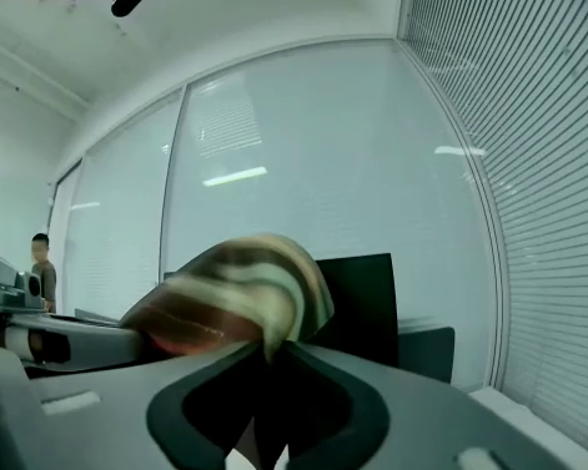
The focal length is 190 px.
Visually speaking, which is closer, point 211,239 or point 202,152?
point 211,239

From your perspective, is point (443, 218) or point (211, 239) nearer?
point (443, 218)

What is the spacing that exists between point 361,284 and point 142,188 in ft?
3.275

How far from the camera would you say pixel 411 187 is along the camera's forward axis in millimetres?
539

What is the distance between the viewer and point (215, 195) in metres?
0.656

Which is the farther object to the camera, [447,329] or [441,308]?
[441,308]

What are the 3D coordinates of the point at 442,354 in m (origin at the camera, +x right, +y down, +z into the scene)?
(0.403, 0.304, 0.375)

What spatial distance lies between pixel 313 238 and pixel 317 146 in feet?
1.056

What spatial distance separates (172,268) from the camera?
623 millimetres

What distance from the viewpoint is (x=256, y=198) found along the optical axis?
620 mm

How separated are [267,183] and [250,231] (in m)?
0.171

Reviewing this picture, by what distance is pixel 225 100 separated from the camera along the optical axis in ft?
2.533

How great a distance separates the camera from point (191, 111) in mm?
807

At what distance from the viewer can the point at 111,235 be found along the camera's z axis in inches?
29.04

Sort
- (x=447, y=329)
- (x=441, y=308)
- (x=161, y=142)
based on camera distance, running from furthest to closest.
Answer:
(x=161, y=142) > (x=441, y=308) > (x=447, y=329)

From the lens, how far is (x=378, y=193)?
55.3 cm

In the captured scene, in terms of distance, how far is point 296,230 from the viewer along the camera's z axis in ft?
1.878

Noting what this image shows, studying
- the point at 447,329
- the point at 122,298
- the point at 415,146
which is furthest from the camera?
the point at 122,298

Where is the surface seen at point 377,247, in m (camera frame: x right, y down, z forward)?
(0.239, 0.033, 0.520)

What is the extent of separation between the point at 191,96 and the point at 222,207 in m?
0.772

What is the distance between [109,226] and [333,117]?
3.944 ft

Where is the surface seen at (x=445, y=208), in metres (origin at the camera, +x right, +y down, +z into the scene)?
(0.466, -0.089, 0.506)

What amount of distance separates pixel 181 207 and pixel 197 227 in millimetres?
131
